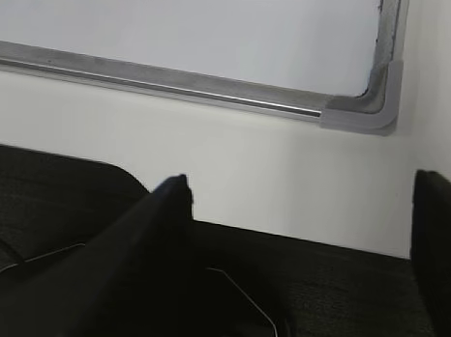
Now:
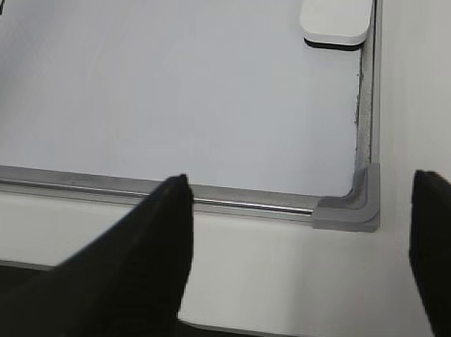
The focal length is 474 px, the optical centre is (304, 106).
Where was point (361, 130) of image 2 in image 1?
[385, 18]
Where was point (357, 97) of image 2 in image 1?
out of view
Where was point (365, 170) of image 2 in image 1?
[385, 68]
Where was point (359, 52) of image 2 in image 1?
out of view
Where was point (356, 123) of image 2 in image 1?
[380, 8]
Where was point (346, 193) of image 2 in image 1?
[361, 93]
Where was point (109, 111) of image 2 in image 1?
out of view
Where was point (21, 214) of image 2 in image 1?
[1, 92]
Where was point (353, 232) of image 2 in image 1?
[364, 135]
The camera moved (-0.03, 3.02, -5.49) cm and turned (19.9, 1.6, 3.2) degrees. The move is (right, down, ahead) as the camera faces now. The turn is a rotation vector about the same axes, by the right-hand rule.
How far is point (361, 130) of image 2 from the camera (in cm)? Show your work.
Same point in image 1: (385, 18)
Lens distortion: small
With the camera's turn undone = (385, 18) rotated by (-19.9, -1.6, -3.2) degrees = (371, 180)
Shift in y = 180 - 130 = 50 px
Pixels from centre = 180 - 106 = 74 px
Depth = (focal length * move down - pixels from centre * move ahead) / shift = (474 * 3.02 - 74 * (-5.49)) / 50 = (1431.48 - (-406.26)) / 50 = 1837.74 / 50 = 36.8 cm
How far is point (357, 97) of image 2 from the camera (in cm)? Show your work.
Same point in image 1: out of view, so can't triangulate
Depth ≈ 39.4 cm
